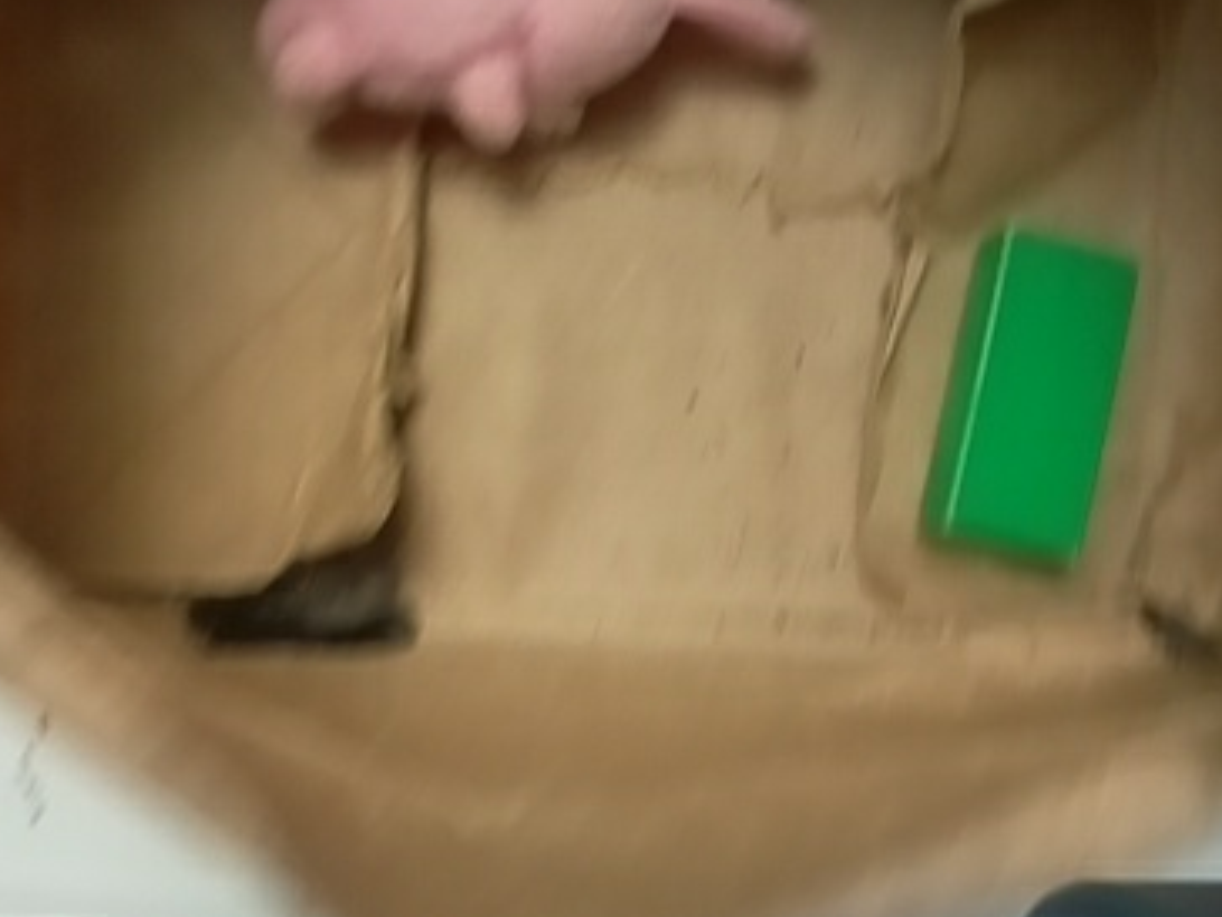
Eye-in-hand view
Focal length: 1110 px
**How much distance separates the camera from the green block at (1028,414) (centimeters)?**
23.6 cm.

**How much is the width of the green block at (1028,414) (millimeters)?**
35 mm.

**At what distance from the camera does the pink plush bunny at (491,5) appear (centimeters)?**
22.0 cm.

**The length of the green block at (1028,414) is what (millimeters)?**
69 mm.

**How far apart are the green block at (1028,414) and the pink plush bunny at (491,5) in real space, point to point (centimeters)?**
14.1 cm.

